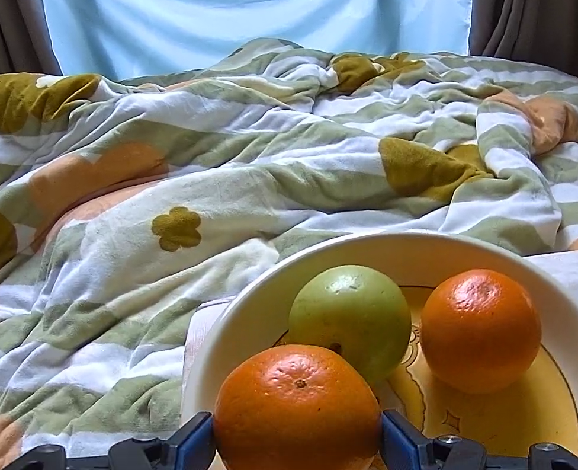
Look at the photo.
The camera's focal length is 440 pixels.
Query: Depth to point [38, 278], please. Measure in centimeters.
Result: About 57.5 centimeters.
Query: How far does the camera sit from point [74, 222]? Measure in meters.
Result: Estimated at 0.592 meters.
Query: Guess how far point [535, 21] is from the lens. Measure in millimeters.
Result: 1065 millimeters or so.
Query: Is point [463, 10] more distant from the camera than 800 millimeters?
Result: yes
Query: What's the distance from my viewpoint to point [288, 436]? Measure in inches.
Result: Somewhere near 4.4 inches.
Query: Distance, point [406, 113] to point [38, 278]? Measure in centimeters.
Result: They're about 69.4 centimeters apart.
